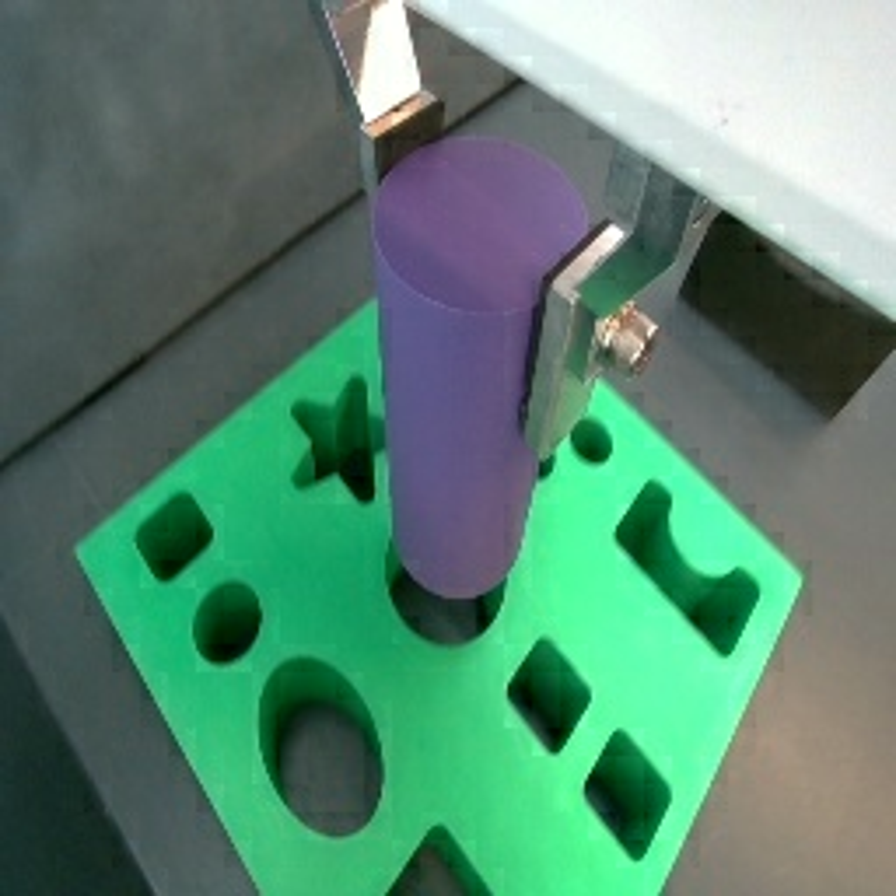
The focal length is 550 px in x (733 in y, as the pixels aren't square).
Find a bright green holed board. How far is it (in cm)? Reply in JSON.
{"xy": [575, 743], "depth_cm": 21.2}
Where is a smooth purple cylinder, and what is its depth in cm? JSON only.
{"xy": [467, 236], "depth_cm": 13.2}
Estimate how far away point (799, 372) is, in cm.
36.2
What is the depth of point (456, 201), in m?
0.139
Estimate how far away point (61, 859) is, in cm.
19.2
